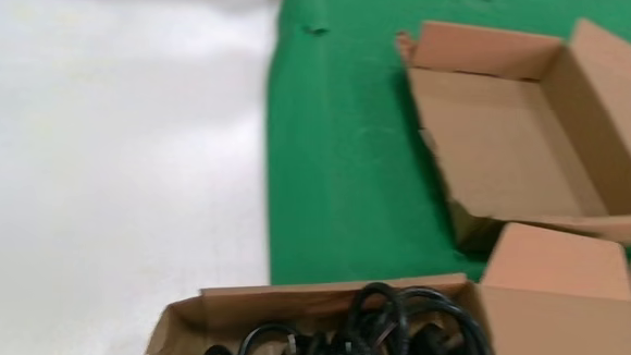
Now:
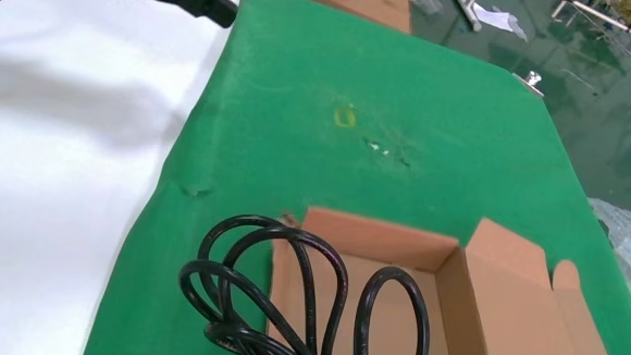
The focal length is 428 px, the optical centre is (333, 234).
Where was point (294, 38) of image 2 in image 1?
out of view
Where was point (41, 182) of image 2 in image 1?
[183, 44]
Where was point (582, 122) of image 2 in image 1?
out of view
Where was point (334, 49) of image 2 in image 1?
out of view
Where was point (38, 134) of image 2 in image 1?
[166, 9]
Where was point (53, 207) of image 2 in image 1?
[200, 61]
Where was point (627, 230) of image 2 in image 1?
out of view
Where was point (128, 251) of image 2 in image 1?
[275, 83]
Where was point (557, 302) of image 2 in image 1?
out of view
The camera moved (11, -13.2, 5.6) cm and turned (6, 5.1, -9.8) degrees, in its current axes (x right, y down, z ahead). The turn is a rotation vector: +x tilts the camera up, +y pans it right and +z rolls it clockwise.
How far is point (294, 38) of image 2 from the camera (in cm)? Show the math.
In image 1: out of view, so can't triangulate
Depth by eye ~ 67.6 cm
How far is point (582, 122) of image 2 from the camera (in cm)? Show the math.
In image 1: out of view, so can't triangulate
Depth by eye ~ 273.4 cm
